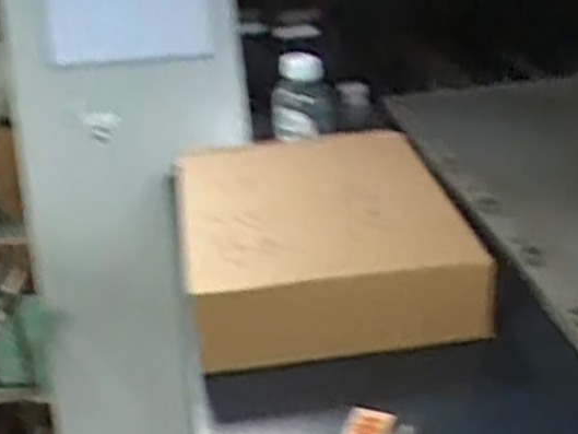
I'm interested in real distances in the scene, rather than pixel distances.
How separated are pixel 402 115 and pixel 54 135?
51.3cm

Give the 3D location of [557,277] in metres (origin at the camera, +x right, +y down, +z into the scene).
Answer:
(0.284, 0.064, 0.900)

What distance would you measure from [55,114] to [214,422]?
63.2 centimetres

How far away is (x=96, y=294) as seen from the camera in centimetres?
112.9

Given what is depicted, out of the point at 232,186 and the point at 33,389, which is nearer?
the point at 232,186

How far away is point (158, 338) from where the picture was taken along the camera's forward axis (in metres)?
1.12

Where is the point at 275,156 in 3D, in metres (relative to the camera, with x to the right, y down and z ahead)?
(-0.014, -0.066, 0.948)

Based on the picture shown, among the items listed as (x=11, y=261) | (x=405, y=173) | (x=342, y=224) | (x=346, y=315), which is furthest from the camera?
(x=11, y=261)

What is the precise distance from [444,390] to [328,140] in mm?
372

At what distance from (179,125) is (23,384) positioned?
42.2cm

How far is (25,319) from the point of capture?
1.17 m

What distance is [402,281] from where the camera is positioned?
2.347 feet

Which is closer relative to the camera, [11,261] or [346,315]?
[346,315]

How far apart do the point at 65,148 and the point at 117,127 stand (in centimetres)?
10.2

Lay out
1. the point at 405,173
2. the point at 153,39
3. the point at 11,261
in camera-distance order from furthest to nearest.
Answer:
the point at 153,39
the point at 11,261
the point at 405,173

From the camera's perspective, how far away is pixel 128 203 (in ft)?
4.13

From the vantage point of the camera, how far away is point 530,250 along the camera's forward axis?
34.42 inches

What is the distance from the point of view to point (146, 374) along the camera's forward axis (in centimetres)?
114.6

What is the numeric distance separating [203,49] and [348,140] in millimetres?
396

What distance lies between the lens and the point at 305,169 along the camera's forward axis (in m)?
0.91

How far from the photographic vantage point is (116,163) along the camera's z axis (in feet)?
3.97

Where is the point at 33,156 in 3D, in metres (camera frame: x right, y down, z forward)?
(-0.373, -0.088, 1.262)

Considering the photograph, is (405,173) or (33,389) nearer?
(405,173)
